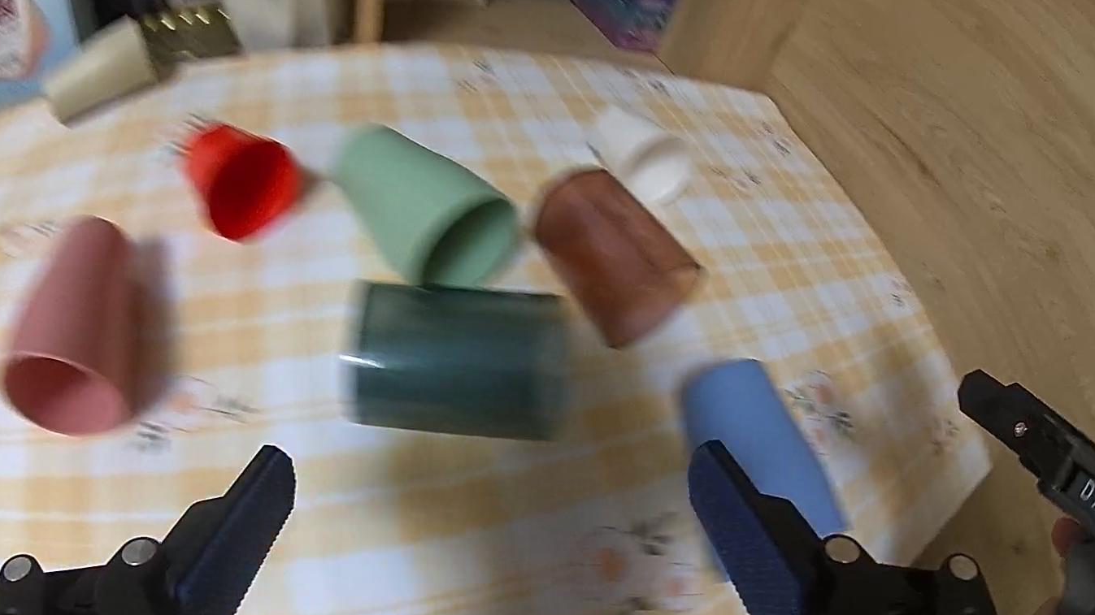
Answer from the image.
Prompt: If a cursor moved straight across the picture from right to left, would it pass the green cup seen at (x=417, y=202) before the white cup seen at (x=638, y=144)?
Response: no

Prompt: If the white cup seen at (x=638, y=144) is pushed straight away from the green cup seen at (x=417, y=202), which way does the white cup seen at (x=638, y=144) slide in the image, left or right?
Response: right

